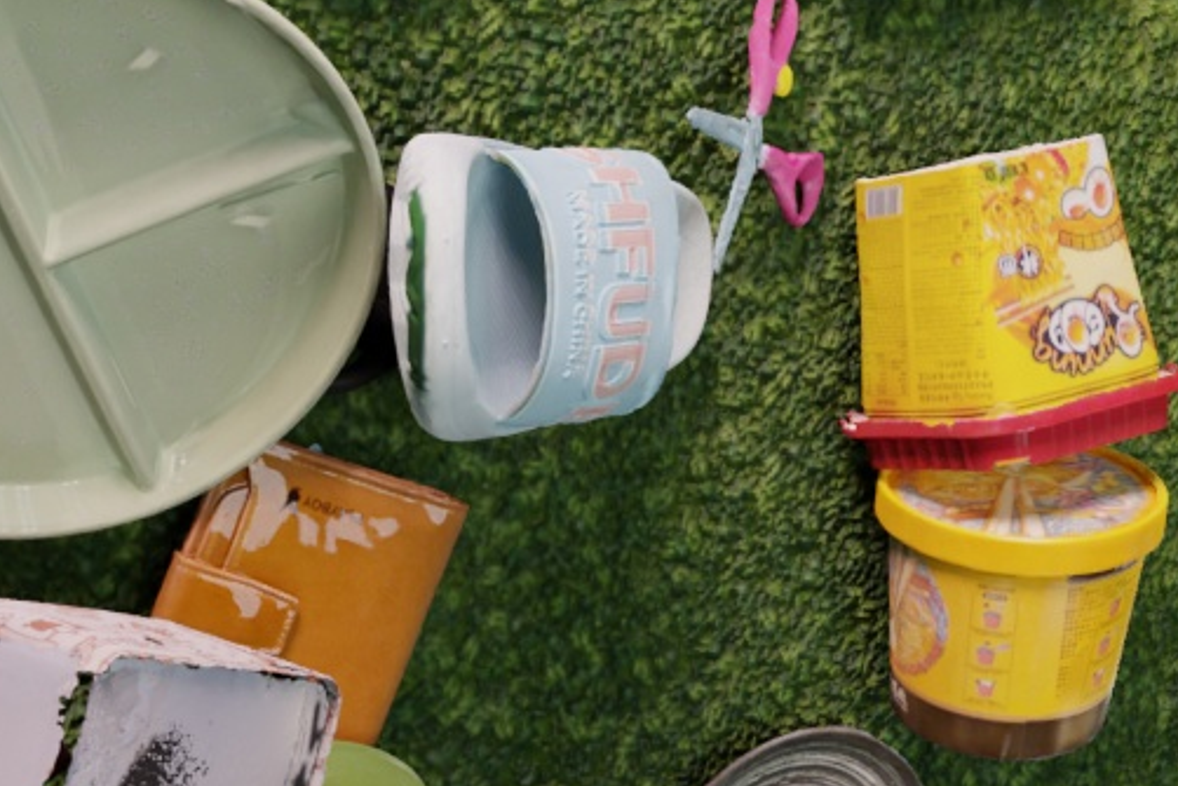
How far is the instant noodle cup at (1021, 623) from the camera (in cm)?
94.9
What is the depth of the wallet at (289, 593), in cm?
81.6
